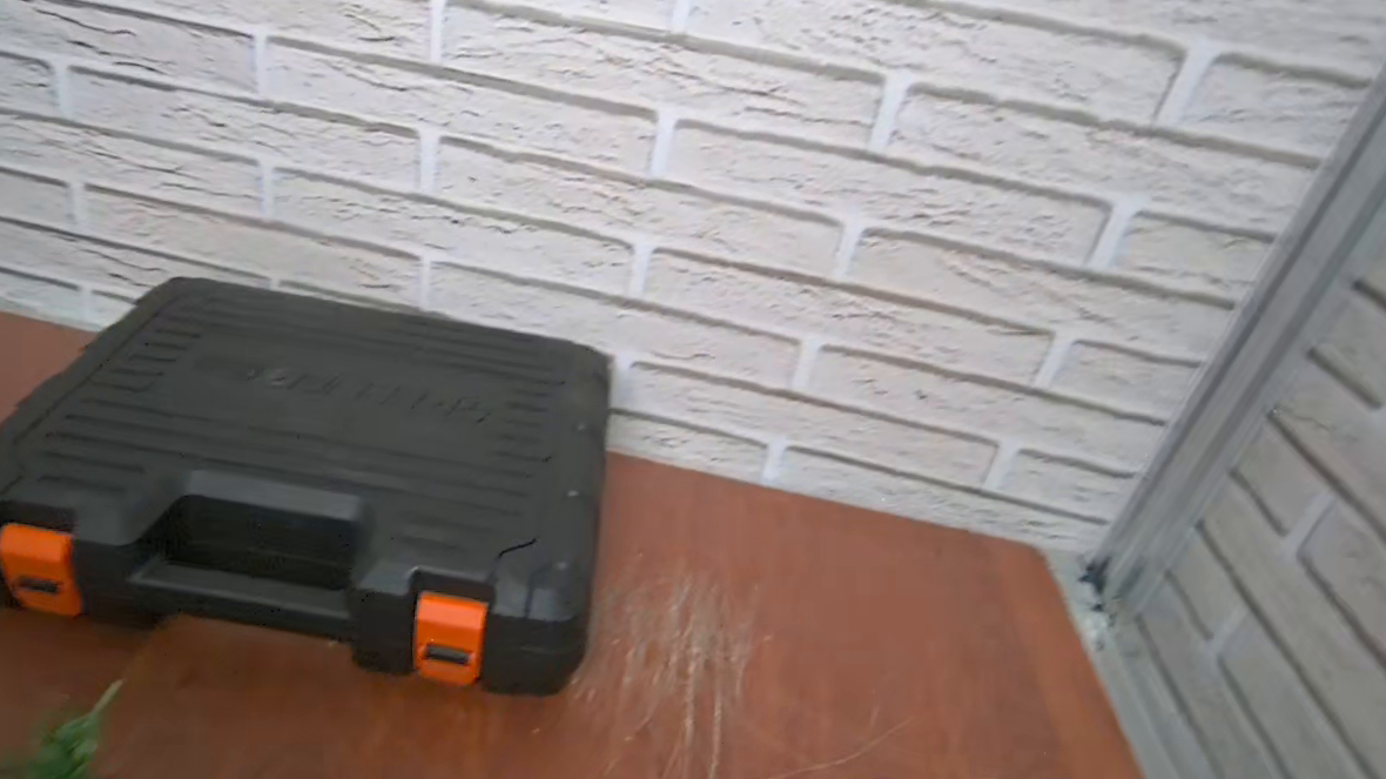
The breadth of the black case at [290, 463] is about 0.35 meters.
